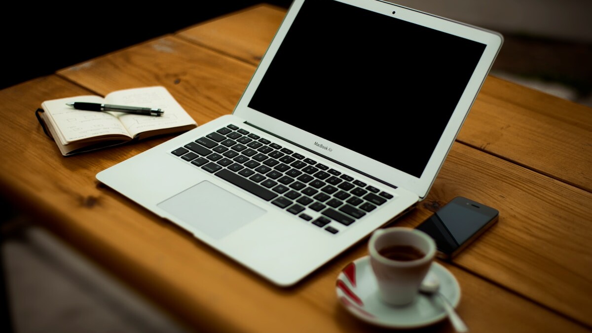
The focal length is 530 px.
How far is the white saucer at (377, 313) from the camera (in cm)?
63.3
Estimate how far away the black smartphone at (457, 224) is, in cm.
79.4
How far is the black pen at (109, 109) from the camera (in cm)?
103.8
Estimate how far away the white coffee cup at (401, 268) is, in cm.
61.2
